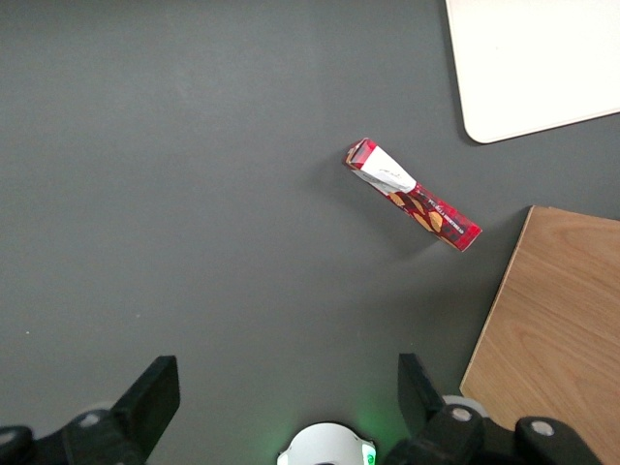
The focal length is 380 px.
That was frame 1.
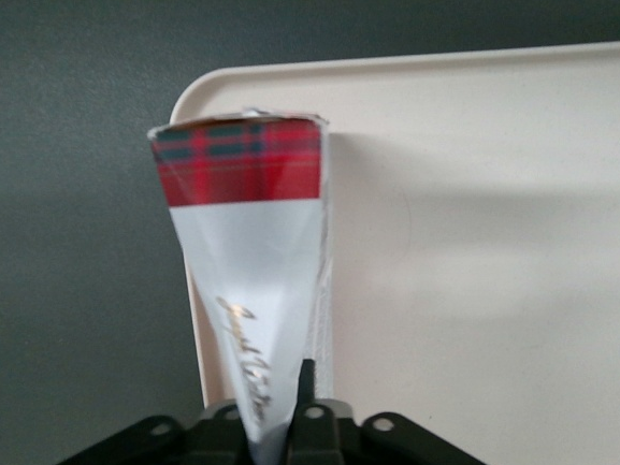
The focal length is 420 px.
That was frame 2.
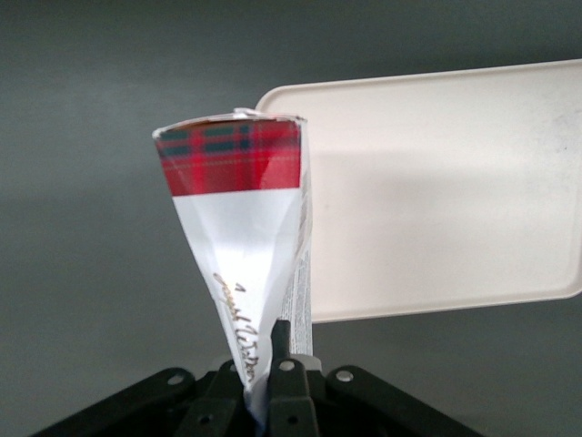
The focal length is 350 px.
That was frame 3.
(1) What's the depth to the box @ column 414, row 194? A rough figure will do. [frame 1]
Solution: 519 millimetres
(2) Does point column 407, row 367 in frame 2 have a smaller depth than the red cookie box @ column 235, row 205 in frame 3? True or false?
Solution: false
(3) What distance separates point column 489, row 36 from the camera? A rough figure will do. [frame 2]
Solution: 205 millimetres
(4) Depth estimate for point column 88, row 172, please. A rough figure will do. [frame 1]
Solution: 604 millimetres
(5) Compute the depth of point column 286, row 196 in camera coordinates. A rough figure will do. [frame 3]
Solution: 103 millimetres
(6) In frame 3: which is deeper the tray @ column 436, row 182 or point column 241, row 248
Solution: the tray @ column 436, row 182
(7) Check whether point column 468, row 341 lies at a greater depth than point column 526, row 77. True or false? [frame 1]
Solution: true
